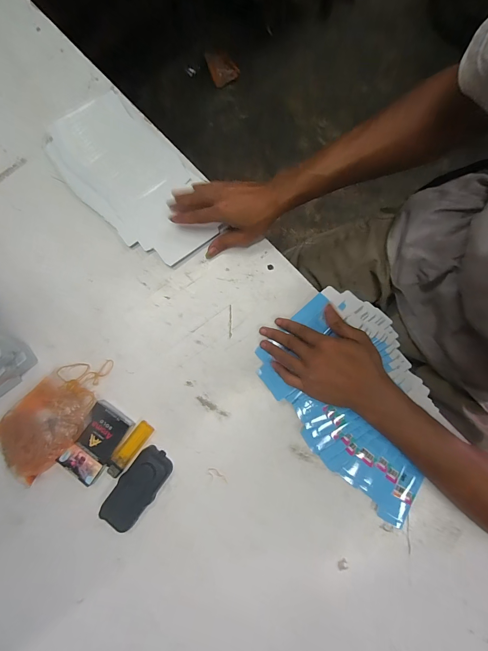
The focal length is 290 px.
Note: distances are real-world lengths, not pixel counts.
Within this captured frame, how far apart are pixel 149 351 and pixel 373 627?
0.458 metres

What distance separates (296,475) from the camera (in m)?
0.391

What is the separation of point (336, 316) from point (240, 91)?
4.333ft

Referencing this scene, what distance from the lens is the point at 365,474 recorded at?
0.372 m

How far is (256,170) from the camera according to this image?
51.05 inches

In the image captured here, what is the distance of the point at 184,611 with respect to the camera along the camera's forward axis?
36.6cm

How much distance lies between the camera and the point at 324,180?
1.214ft

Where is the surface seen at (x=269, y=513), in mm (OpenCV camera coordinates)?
(34, 252, 387)

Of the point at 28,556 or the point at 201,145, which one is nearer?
the point at 28,556

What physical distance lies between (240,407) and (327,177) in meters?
0.329

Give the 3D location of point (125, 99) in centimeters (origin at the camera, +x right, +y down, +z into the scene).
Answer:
(-20.5, -39.1, 49.9)

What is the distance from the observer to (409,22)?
1337 mm

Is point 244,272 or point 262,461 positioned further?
point 244,272

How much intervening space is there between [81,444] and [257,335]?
29.1cm

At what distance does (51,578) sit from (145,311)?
370 mm

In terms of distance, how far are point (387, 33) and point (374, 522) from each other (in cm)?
197.2

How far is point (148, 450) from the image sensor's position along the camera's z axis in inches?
16.07

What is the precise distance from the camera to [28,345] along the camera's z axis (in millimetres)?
440

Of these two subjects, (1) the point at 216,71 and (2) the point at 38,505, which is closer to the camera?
(2) the point at 38,505

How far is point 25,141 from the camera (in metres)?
0.500

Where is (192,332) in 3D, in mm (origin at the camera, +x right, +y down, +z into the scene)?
(-78, 11, 435)
